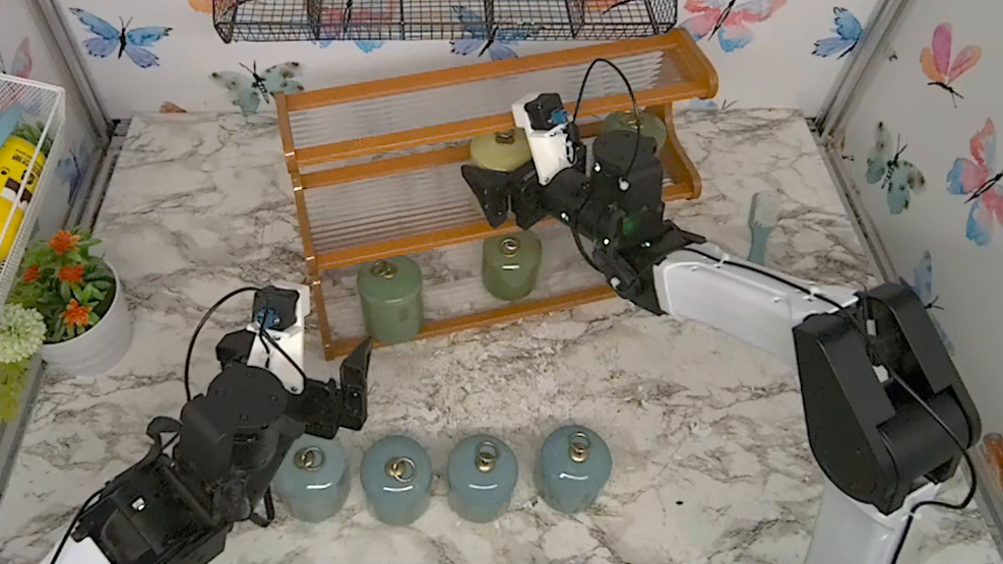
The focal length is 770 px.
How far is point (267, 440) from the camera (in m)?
0.562
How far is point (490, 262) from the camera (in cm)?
97.6
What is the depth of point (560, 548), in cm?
83.6
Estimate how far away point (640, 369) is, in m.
0.967
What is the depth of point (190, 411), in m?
0.541
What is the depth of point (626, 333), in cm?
99.8
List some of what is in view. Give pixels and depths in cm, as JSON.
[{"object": "green canister", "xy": [390, 286], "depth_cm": 92.3}, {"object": "small green canister", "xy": [510, 275], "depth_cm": 97.8}, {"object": "potted orange flower plant", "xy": [68, 309], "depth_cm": 86.7}]
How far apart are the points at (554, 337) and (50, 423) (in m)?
0.630
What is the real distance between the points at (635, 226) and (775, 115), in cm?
65.1
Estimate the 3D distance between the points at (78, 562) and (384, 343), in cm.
48.6
